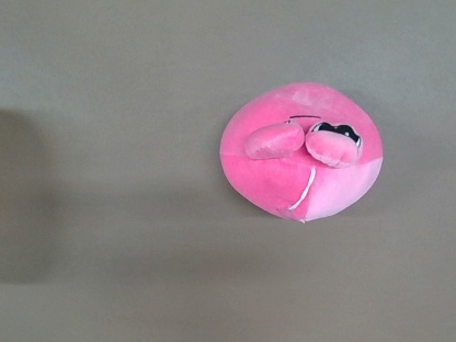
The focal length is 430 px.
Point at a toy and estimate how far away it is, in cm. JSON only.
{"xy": [301, 149], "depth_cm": 43.1}
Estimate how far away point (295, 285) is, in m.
0.620
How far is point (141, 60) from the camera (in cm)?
56.0
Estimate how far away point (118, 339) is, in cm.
65.4
